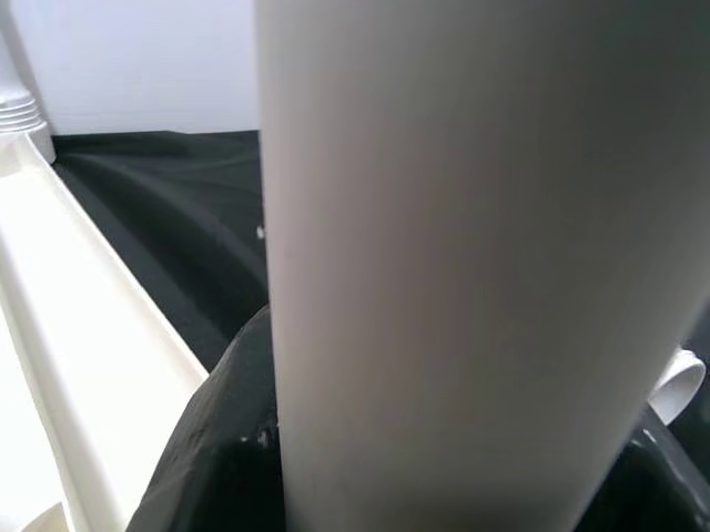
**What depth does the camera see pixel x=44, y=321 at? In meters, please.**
0.248 m

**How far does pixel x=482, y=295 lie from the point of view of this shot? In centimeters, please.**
4.8 cm

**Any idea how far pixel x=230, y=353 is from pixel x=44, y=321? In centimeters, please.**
23.8 cm

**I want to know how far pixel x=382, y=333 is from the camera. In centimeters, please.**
5.1 cm

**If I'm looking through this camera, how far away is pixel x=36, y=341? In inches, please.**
9.3 in

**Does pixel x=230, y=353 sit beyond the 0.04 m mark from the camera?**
yes

